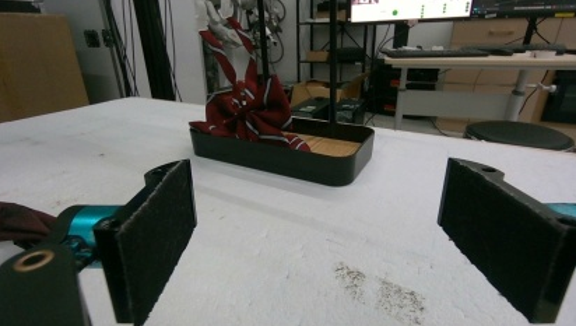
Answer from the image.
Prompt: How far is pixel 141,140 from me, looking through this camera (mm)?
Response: ~414 millimeters

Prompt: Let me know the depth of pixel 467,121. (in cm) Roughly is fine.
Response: ~234 centimeters

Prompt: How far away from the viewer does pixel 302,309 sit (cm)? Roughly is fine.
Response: ~16 centimeters

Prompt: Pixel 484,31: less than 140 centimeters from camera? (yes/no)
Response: no

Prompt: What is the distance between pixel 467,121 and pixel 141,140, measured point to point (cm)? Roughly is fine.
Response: ~252 centimeters

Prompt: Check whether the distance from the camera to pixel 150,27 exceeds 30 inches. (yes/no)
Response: yes

